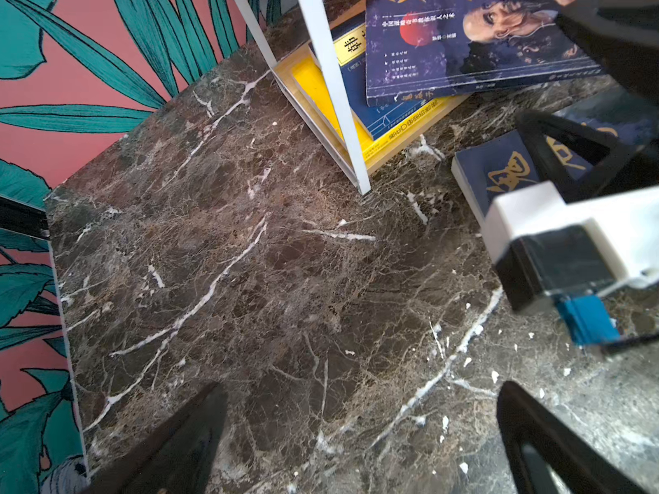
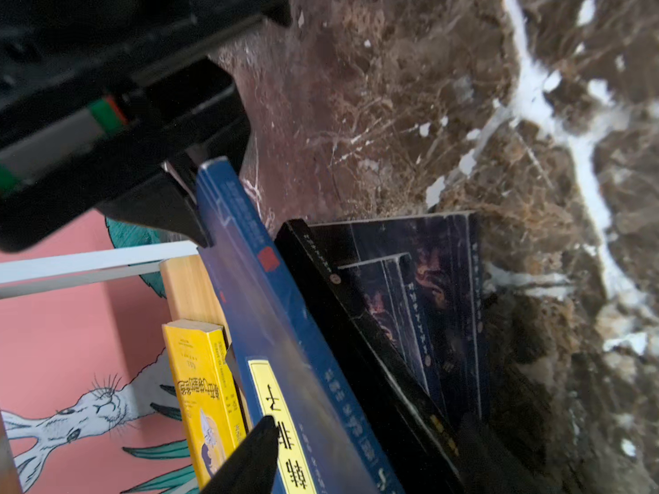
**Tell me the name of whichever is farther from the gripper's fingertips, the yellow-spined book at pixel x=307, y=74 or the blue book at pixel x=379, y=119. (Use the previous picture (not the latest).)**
yellow-spined book

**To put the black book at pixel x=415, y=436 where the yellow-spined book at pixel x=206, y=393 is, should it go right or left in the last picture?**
left

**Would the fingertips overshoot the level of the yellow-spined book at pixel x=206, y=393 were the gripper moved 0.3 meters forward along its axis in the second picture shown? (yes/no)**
yes

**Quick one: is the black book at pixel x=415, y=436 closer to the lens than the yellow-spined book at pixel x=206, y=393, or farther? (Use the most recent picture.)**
closer

